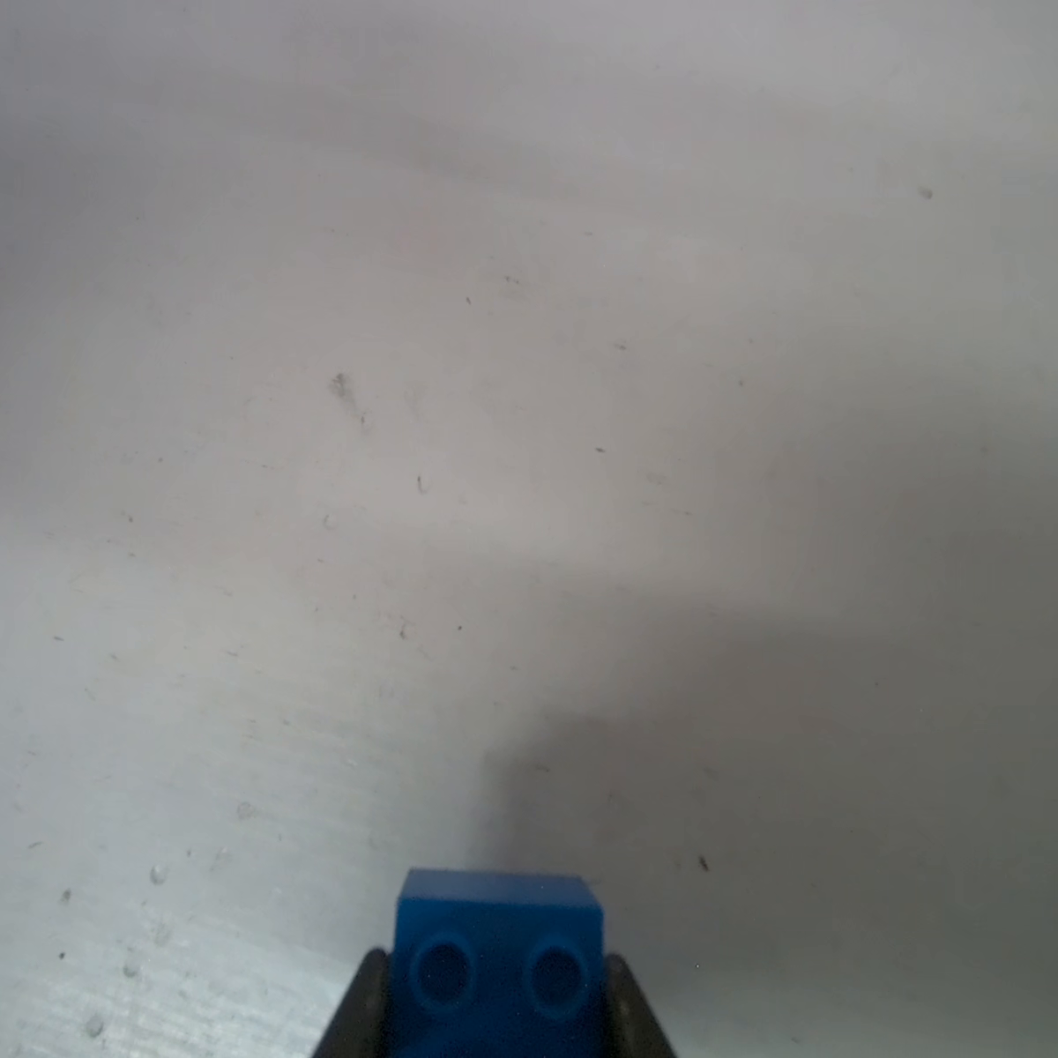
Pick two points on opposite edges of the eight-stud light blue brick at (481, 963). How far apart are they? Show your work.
Real size ≈ 3.0 cm
Opposite edges: (390, 963), (602, 963)
Apparent size = 602 - 390 = 212 px
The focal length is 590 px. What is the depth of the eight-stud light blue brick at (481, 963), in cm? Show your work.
Distance = focal length * real size / apparent size = 590 * 3.0 / 212 = 8.3 cm
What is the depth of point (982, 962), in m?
0.132
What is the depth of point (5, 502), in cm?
14.7
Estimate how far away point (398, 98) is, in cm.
16.9
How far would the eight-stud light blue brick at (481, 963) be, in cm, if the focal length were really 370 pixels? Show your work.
Distance = focal length * real size / apparent size = 370 * 3.0 / 212 = 5.2 cm
